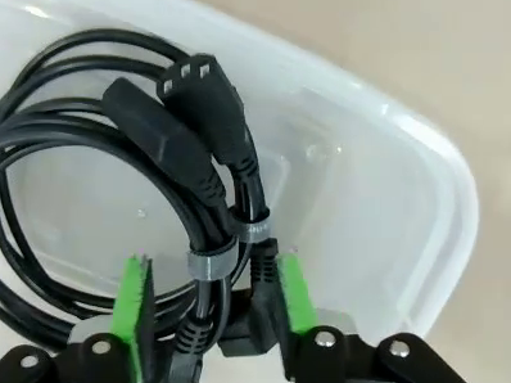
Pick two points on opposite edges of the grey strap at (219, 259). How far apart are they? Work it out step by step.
Real size ≈ 2.2 cm
Opposite edges: (189, 270), (237, 254)
Apparent size = sqrt((237 - 189)^2 + (270 - 254)^2) = 51 px
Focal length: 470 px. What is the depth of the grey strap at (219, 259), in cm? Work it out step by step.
Depth = focal length * real size / apparent size = 470 * 2.2 / 51 = 20.3 cm
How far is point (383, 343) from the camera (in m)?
0.102
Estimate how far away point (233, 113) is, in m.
0.164
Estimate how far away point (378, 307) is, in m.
0.276
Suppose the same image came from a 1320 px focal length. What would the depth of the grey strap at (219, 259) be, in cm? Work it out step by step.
Depth = focal length * real size / apparent size = 1320 * 2.2 / 51 = 56.9 cm
